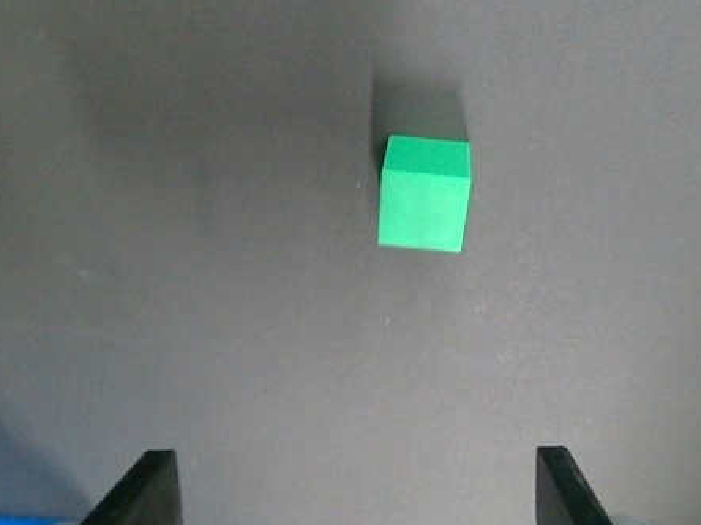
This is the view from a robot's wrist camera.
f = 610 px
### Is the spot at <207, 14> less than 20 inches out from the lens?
Yes

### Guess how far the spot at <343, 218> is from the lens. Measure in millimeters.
289

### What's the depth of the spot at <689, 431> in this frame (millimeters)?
339

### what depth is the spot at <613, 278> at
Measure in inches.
11.3

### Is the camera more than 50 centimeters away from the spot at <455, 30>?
No

